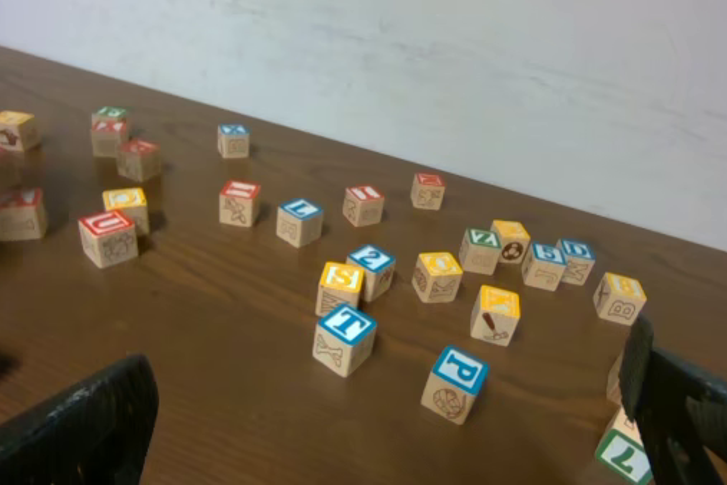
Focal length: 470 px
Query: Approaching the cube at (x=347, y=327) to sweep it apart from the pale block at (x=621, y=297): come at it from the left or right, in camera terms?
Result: Right.
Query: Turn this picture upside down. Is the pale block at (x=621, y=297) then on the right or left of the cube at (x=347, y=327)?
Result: Left.
